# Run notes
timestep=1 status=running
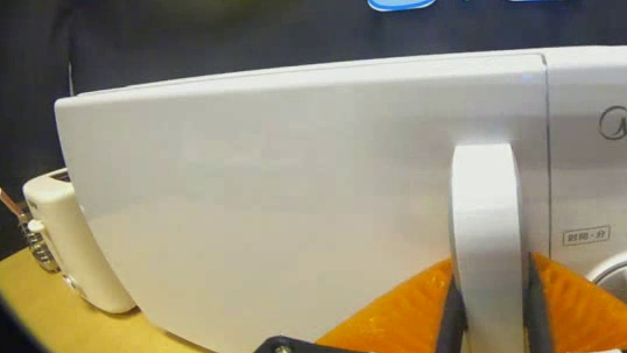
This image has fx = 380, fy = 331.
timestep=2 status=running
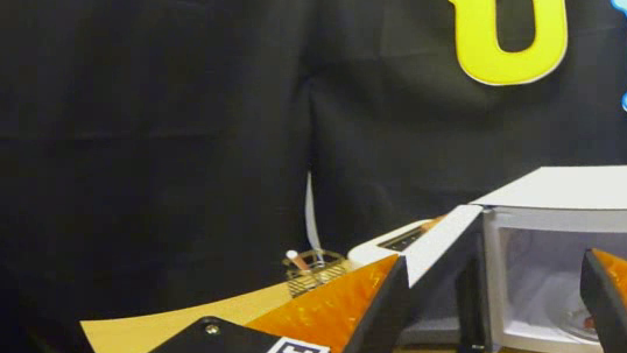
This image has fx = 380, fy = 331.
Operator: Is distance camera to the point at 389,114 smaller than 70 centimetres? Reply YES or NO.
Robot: NO.
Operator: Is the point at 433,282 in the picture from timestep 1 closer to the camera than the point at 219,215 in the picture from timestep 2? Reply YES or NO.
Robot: YES.
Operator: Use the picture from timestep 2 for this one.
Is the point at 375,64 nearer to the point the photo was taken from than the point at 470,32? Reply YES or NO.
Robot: NO.
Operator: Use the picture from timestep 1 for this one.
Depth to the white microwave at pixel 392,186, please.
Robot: 12.6 centimetres.
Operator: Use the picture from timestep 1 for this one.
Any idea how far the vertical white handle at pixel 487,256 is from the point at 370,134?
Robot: 5.7 centimetres.
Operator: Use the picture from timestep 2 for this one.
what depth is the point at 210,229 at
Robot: 100.0 centimetres.
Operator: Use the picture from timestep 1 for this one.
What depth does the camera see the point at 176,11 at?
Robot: 71.0 centimetres.
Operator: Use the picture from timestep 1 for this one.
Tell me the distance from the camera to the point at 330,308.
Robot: 16.3 centimetres.
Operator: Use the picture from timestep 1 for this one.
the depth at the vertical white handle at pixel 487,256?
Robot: 9.7 centimetres.
